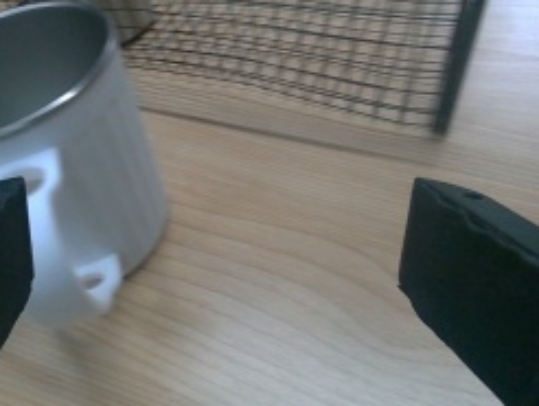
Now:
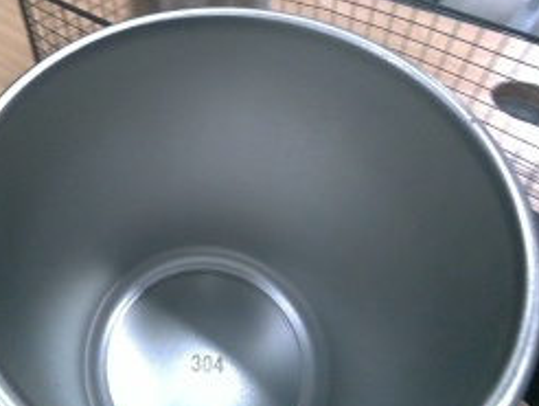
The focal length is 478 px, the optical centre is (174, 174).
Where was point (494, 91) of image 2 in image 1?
out of view
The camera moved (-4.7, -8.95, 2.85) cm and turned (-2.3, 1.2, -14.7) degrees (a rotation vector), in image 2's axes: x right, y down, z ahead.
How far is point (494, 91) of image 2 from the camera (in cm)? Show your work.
Same point in image 1: out of view, so can't triangulate
Depth ≈ 34.9 cm
